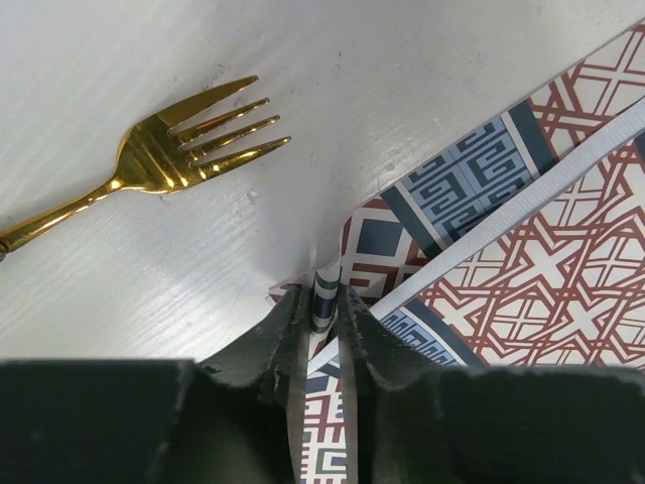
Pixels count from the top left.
[INFO] proximity winner point <278, 469> vs point <253, 120>: point <278, 469>
[INFO] point <72, 105> ↔ point <526, 147> distance: 0.135 meters
[INFO] distance camera to point <526, 147>: 0.121 meters
[INFO] range to point <72, 105>: 0.112 meters
